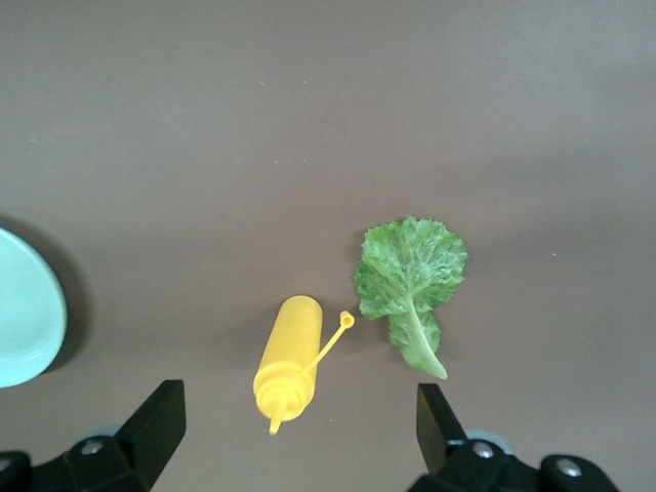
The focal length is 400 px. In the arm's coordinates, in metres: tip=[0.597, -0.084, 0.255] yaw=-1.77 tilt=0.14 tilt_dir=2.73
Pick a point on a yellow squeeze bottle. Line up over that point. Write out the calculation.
Yellow squeeze bottle: pixel (285, 378)
Spot straight below the gripper: (324, 242)
Offset right in the image ≈ -0.026 m
Offset up in the image ≈ -0.068 m
Image right, in the arm's axes = (cos(yaw), sin(yaw)) = (cos(-1.77), sin(-1.77)) = (-0.198, -0.980)
Image up, in the arm's axes = (-sin(yaw), cos(yaw)) = (0.980, -0.198)
Move = offset right × image right + offset up × image up = -0.026 × (-0.198, -0.980) + (-0.068) × (0.980, -0.198) = (-0.061, 0.039) m
Goal = tip + move = (0.597, -0.084) + (-0.061, 0.039) = (0.536, -0.045) m
Length of the move = √((-0.061)² + 0.039²) = 0.072 m
Lined up before the move (within 0.02 m)? 0.072 ≥ 0.02, so no
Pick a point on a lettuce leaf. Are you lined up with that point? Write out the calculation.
Lettuce leaf: pixel (408, 272)
Spot straight below the gripper: (324, 242)
Offset right in the image ≈ 0.085 m
Offset up in the image ≈ -0.027 m
Image right, in the arm's axes = (cos(yaw), sin(yaw)) = (cos(-1.77), sin(-1.77)) = (-0.198, -0.980)
Image up, in the arm's axes = (-sin(yaw), cos(yaw)) = (0.980, -0.198)
Move = offset right × image right + offset up × image up = 0.085 × (-0.198, -0.980) + (-0.027) × (0.980, -0.198) = (-0.043, -0.078) m
Goal = tip + move = (0.597, -0.084) + (-0.043, -0.078) = (0.554, -0.162) m
Length of the move = √((-0.043)² + (-0.078)²) = 0.089 m
Lined up (within 0.02 m)? 0.089 ≥ 0.02, so no
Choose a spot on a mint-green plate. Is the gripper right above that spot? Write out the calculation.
Mint-green plate: pixel (33, 304)
Spot straight below the gripper: (324, 242)
Offset right in the image ≈ -0.325 m
Offset up in the image ≈ -0.067 m
Image right, in the arm's axes = (cos(yaw), sin(yaw)) = (cos(-1.77), sin(-1.77)) = (-0.198, -0.980)
Image up, in the arm's axes = (-sin(yaw), cos(yaw)) = (0.980, -0.198)
Move = offset right × image right + offset up × image up = -0.325 × (-0.198, -0.980) + (-0.067) × (0.980, -0.198) = (-0.001, 0.332) m
Goal = tip + move = (0.597, -0.084) + (-0.001, 0.332) = (0.596, 0.248) m
Length of the move = √((-0.001)² + 0.332²) = 0.332 m
Lined up (within 0.02 m)? 0.332 ≥ 0.02, so no
